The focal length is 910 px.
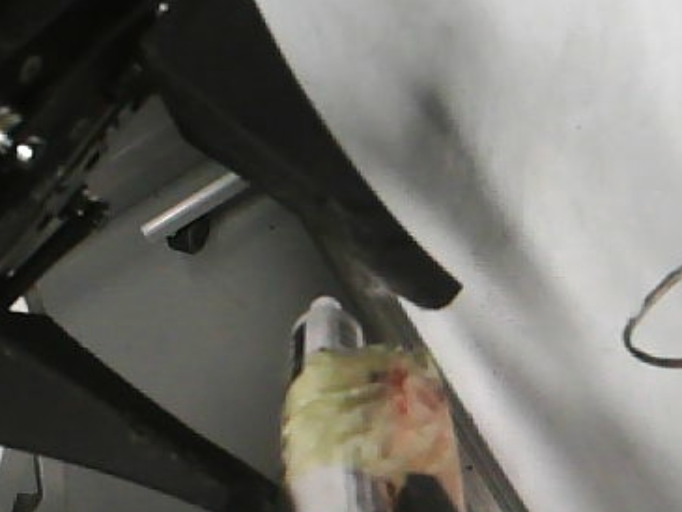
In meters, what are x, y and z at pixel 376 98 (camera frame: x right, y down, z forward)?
(0.012, -0.053, 0.314)

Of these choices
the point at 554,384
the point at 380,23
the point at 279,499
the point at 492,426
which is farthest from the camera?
the point at 380,23

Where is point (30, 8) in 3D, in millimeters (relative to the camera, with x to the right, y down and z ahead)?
(-50, -40, 151)

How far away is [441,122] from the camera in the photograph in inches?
11.24

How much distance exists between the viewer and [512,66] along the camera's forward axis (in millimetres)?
256

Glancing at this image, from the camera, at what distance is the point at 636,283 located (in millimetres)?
228

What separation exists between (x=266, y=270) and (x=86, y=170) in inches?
47.87

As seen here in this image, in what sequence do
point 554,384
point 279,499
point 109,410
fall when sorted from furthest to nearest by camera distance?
point 554,384 > point 109,410 > point 279,499

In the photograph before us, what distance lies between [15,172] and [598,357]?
152 millimetres

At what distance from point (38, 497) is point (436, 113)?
1.252 ft

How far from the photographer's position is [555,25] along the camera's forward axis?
0.794ft

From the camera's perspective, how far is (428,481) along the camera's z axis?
11.1 cm

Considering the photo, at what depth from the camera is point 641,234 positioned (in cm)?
22.5

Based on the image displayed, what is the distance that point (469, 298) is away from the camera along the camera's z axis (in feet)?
0.93

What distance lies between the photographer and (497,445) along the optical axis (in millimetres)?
279

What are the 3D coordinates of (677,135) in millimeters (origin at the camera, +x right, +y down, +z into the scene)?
(77, -28, 214)

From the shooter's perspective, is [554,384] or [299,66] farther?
[299,66]

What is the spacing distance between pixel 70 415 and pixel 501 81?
15.2cm

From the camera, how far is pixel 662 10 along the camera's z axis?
21.4 cm

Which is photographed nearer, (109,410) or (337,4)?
(109,410)

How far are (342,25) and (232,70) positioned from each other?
15.2 cm

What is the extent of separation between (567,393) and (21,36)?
0.17 m

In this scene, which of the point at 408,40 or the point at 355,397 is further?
the point at 408,40
